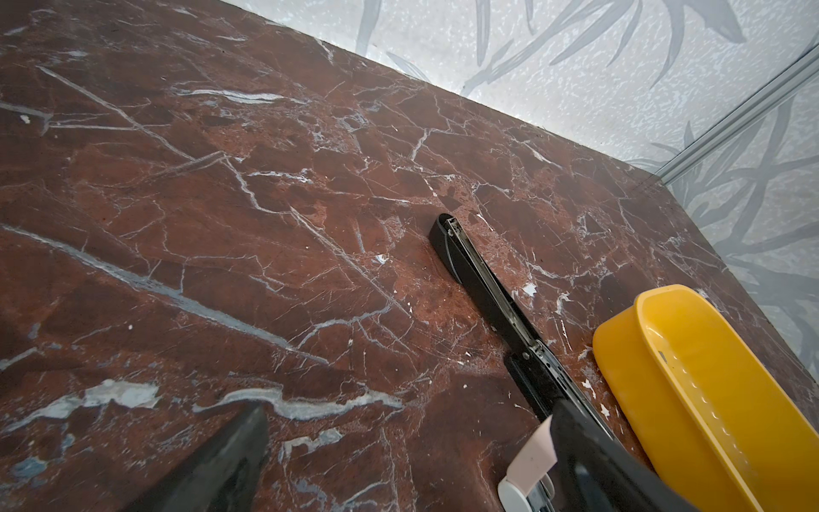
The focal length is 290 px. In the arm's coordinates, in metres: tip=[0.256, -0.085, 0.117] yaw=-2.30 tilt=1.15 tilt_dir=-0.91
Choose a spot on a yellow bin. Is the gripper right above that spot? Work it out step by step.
Yellow bin: at (683, 356)
Going straight down, the gripper lands at: (337, 452)
Gap right in the picture: about 0.399 m
Gap up in the picture: about 0.097 m
Picture right, in the arm's axes = (cos(yaw), sin(yaw)) = (cos(-2.30), sin(-2.30)) = (-0.666, -0.746)
Picture up, in the arm's axes = (-sin(yaw), cos(yaw)) = (0.746, -0.666)
Move = gap right * picture right + gap up * picture up = 0.399 * (-0.666, -0.746) + 0.097 * (0.746, -0.666) = (-0.193, -0.362) m
Target = tip + move = (0.256, -0.085) + (-0.193, -0.362) = (0.063, -0.447) m
Distance to move = sqrt((-0.193)^2 + (-0.362)^2) = 0.410 m
Lined up (within 0.02 m)? 0.410 >= 0.02, so no
